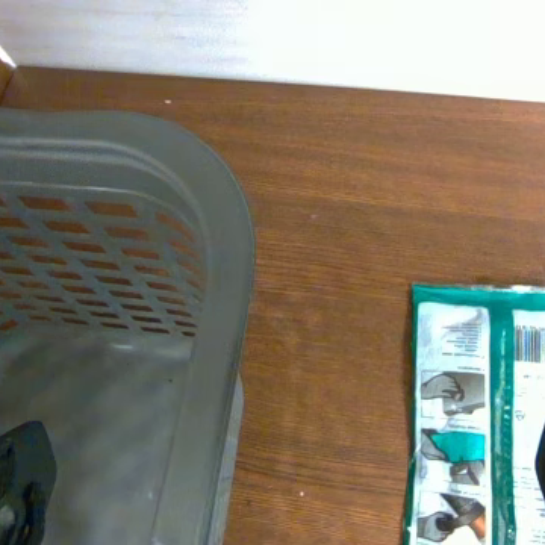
[INFO] lateral gap from the fingertips to the barcode at (536, 339) (millimetres; use signs: + is left): -203
[INFO] forward gap from the gripper tips along the gripper's pointing direction to the grey basket at (32, 262) (millimetres): 212
[INFO] hand lateral shift for the grey basket at (32, 262) (millimetres; positive means left): +170
